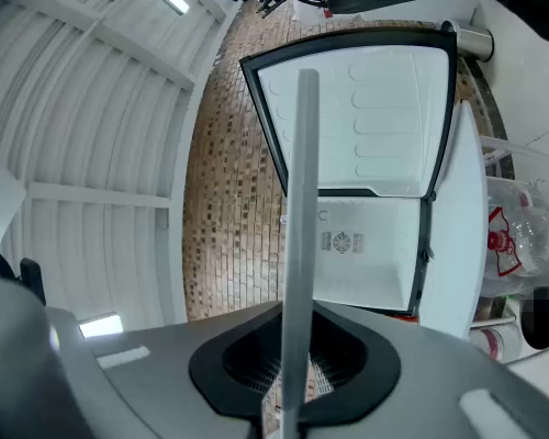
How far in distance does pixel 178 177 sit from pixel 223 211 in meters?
0.794

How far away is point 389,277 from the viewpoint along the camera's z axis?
0.586 metres

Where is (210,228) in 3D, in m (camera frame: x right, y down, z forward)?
(-0.525, 0.075, 1.322)

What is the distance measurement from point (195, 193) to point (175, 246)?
24.24 inches

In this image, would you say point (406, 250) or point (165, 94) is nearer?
point (406, 250)

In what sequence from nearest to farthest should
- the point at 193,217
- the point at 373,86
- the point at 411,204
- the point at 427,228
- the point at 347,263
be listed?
1. the point at 373,86
2. the point at 427,228
3. the point at 411,204
4. the point at 347,263
5. the point at 193,217

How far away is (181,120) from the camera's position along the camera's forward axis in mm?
1794

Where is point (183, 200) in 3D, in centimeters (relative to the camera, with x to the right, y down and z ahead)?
(-88.0, -18.5, 152.4)

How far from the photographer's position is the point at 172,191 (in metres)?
1.643

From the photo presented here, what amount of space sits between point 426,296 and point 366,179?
418 mm

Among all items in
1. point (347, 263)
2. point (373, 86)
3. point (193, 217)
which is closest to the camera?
point (373, 86)

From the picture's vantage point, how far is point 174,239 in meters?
1.603

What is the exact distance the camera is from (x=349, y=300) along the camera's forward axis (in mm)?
513

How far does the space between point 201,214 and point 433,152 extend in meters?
1.494

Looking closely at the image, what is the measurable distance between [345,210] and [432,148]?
465 millimetres

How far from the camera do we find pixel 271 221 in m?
1.050

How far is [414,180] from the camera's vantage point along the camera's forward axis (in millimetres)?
323

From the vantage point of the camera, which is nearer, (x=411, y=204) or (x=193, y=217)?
(x=411, y=204)

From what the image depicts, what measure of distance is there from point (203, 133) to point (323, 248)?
1.498 meters

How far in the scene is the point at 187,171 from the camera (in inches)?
60.05

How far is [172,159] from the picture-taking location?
5.748ft

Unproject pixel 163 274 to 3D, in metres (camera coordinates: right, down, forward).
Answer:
(-1.370, 0.660, 1.798)

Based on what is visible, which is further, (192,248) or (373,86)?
(192,248)
